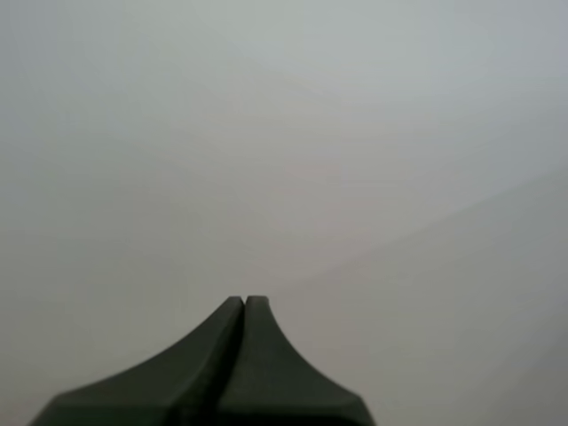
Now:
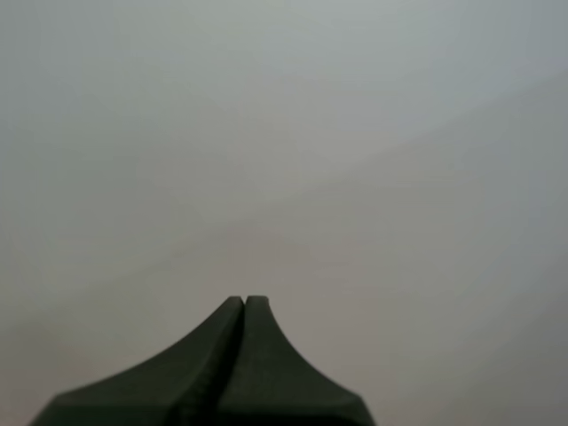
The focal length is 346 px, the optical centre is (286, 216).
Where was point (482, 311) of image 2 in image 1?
[447, 401]
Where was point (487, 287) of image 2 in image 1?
[450, 379]
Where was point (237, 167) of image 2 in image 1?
[223, 271]
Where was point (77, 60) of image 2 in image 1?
[90, 182]
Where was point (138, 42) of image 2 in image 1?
[143, 169]
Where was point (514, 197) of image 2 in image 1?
[467, 298]
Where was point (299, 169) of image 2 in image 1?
[277, 274]
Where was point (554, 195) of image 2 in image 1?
[501, 296]
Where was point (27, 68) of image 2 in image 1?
[46, 188]
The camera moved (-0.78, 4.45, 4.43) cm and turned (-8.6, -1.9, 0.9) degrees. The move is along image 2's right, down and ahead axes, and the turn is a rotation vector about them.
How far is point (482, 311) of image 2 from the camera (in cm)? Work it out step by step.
Match in image 1: (447, 401)
Lens distortion: small
Corrected for the turn = (447, 401) rotated by (8.6, 1.9, -0.9) degrees = (453, 339)
Shift in x = 453 - 482 = -29 px
Pixels from centre = 453 - 286 = 167 px
Depth = (focal length × move right - pixels from centre × move ahead) / shift = (346 × (-0.78) - 167 × 4.43) / (-29) = (-269.88 - 739.81) / (-29) = -1009.69 / (-29) = 34.8 cm
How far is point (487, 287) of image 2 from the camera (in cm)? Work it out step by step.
Match in image 1: (450, 379)
Lens distortion: small
Corrected for the turn = (450, 379) rotated by (8.6, 1.9, -0.9) degrees = (457, 319)
Shift in y = 319 - 287 = 32 px
Pixels from centre = 319 - 216 = 103 px
Depth = (focal length × move down - pixels from centre × move ahead) / shift = (346 × 4.45 - 103 × 4.43) / 32 = (1539.7 - 456.29) / 32 = 1083.41 / 32 = 33.9 cm
